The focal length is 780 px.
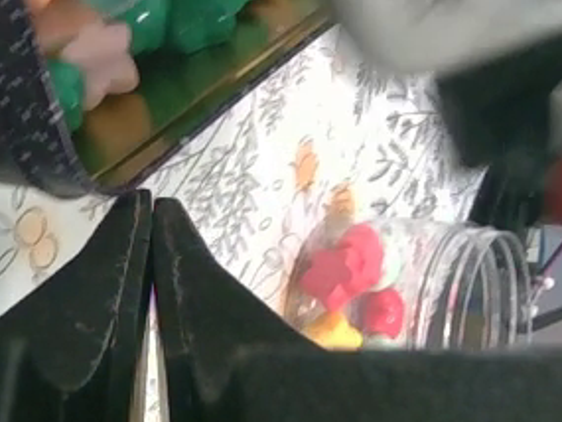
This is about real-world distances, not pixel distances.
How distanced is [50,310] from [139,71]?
0.357 ft

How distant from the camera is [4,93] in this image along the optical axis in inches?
4.53

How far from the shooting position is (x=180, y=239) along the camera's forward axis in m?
0.12

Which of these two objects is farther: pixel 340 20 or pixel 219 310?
pixel 219 310

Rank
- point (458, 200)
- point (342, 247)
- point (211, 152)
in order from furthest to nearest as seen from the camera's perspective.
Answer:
point (458, 200), point (342, 247), point (211, 152)

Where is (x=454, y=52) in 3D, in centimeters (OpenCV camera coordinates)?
(1.5, -1.4, 7.0)

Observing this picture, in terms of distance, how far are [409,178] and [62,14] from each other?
0.832ft

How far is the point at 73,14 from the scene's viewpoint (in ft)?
0.53

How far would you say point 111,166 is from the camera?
14.1 centimetres

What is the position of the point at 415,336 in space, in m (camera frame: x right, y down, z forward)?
(0.045, 0.043, 0.286)

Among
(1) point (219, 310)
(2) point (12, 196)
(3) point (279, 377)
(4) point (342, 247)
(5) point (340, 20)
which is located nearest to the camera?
(3) point (279, 377)

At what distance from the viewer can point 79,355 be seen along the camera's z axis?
0.243 feet

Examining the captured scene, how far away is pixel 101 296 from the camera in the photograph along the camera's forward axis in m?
0.09

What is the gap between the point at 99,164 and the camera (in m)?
0.14

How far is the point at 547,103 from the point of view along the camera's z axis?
78 mm

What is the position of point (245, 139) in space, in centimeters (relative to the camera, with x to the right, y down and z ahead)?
(-1.2, -2.4, 26.0)

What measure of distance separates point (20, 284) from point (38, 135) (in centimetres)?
7.5

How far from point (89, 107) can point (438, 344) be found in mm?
169

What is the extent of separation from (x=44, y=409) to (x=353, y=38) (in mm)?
42

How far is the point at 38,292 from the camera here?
0.309 feet

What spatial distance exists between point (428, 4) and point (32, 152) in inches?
2.95

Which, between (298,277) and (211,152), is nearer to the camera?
(211,152)

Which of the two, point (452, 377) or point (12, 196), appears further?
point (12, 196)
